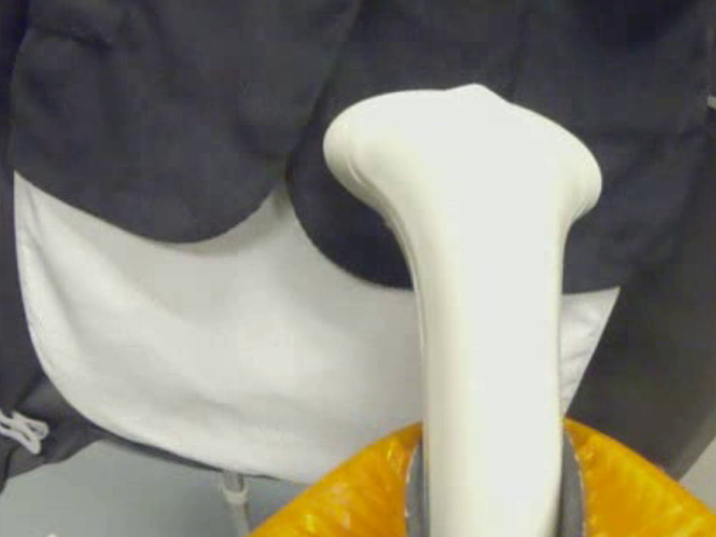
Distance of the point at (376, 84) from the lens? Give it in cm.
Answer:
22.6
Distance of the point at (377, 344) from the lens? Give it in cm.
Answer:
29.0
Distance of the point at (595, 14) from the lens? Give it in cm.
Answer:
21.0
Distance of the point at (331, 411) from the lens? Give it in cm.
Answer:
31.6
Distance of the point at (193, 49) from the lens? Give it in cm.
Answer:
22.2
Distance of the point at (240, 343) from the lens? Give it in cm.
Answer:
29.6
